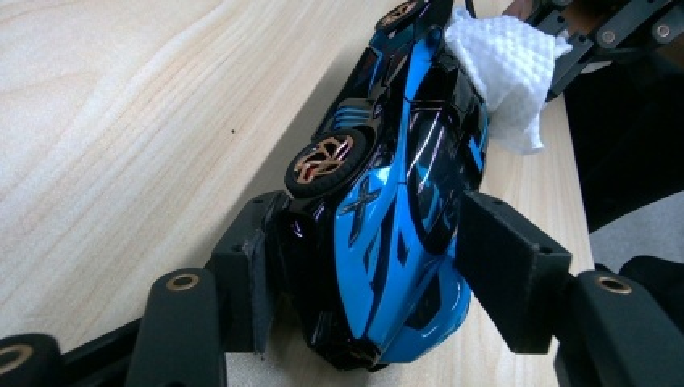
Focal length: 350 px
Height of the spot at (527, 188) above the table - 0 millimetres
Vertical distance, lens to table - 104 millimetres
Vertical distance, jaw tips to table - 17 millimetres
